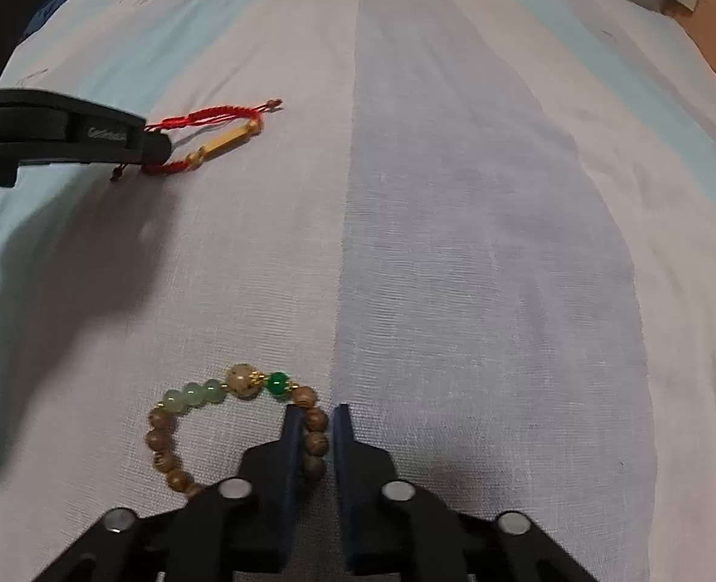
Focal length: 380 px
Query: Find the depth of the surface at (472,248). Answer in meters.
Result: 0.161 meters
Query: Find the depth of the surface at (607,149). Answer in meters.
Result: 0.222 meters
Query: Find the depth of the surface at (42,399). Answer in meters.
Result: 0.115 meters
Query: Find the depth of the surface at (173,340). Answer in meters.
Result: 0.133 meters
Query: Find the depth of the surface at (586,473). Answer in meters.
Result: 0.115 meters
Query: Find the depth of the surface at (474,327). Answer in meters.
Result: 0.142 meters
